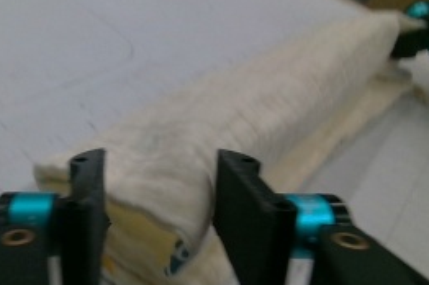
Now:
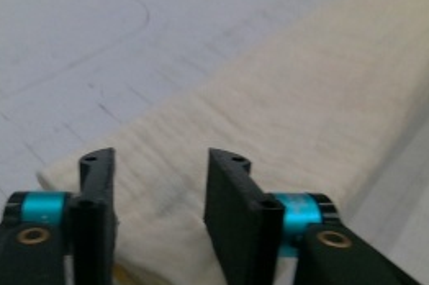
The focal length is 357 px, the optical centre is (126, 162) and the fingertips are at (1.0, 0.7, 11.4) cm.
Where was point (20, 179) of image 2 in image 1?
[17, 180]
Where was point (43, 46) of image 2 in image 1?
[38, 66]
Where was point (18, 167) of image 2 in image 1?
[16, 171]
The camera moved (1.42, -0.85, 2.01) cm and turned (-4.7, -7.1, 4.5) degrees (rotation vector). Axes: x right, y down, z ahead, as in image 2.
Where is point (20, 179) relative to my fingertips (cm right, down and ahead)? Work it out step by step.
In image 1: (17, 180)
Lens distortion: small
Without the rotation = (17, 180) rotated by (4.7, 7.1, -4.5) degrees = (64, 157)
Shift in x = 64 - 20 = 44 px
Pixels from centre = 64 - 126 = -62 px
Depth = (focal length · move right - pixels from centre · move ahead) / shift = (357 · 1.42 - (-62) · 2.01) / 44 = (506.94 - (-124.62)) / 44 = 631.56 / 44 = 14.4 cm
Right of the camera = (x - centre x) · depth / focal length = (20 - 126) · 14.4 / 357 = -4.3 cm
Down from the camera = (y - centre y) · depth / focal length = (179 - 162) · 14.4 / 357 = 0.7 cm
From the fingertips = (right, down, depth) - fingertips = (-4.3, 0.7, 14.4) - (1.0, 0.7, 11.4) = (-5.3, 0.0, 3.0) cm
Between the fingers? no
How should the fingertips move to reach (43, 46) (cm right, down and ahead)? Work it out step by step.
In image 1: (38, 66)
Lens distortion: small
Without the rotation = (38, 66) rotated by (4.7, 7.1, -4.5) degrees = (74, 42)
Shift in x = 74 - 43 = 31 px
Pixels from centre = 74 - 126 = -52 px
Depth = (focal length · move right - pixels from centre · move ahead) / shift = (357 · 1.42 - (-52) · 2.01) / 31 = (506.94 - (-104.52)) / 31 = 611.46 / 31 = 19.7 cm
Right of the camera = (x - centre x) · depth / focal length = (43 - 126) · 19.7 / 357 = -4.6 cm
Down from the camera = (y - centre y) · depth / focal length = (46 - 162) · 19.7 / 357 = -6.4 cm
From the fingertips = (right, down, depth) - fingertips = (-4.6, -6.4, 19.7) - (1.0, 0.7, 11.4) = (-5.6, -7.1, 8.3) cm
Between the fingers? no
